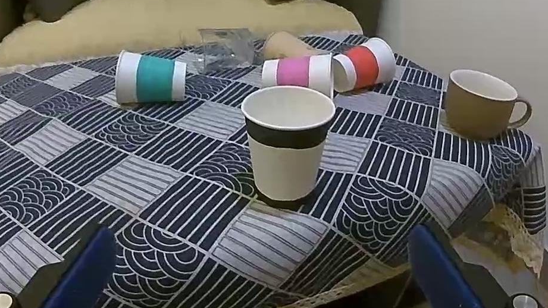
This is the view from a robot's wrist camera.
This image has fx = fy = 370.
how wide would u say the teal-banded cup @ (x=142, y=77) is
Measure in cm. Answer: around 6.2 cm
Which of these is closer to the viewer: the teal-banded cup @ (x=142, y=77) or the blue patterned cloth @ (x=49, y=157)? Answer: the blue patterned cloth
Estimate the distance between the camera and the tan mug @ (x=479, y=101). Measure in cm. Answer: around 39.7 cm
